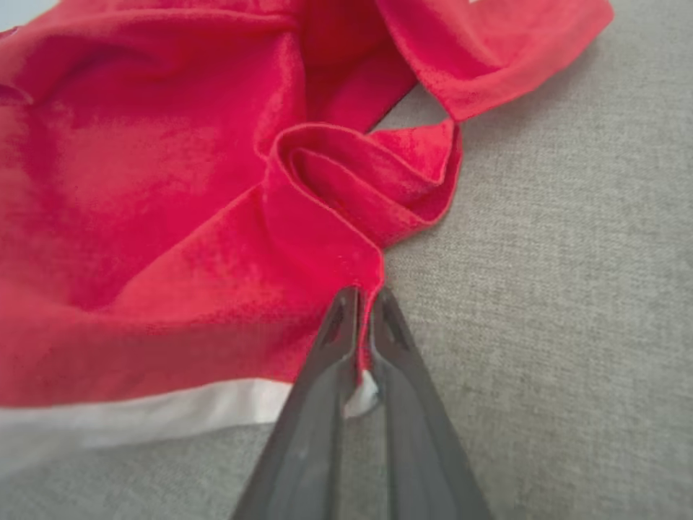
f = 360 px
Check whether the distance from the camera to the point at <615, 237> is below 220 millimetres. Yep
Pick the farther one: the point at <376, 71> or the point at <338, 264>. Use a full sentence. Of the point at <376, 71> and the point at <338, 264>, the one farther from the camera is the point at <376, 71>.
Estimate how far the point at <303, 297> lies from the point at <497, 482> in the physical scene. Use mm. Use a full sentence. The Euclidean distance from the point at <497, 482> to the point at <303, 297> measures 68 millimetres.
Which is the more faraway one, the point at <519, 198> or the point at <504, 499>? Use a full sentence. Measured from the camera, the farther of the point at <519, 198> and the point at <504, 499> is the point at <519, 198>.
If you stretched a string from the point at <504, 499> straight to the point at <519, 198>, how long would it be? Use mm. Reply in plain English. Straight-line distance, the point at <504, 499> to the point at <519, 198>: 88 millimetres.
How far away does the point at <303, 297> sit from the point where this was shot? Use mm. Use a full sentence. The distance from the camera to the point at <303, 297> comes out to 104 millimetres.
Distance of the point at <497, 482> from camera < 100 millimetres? Yep
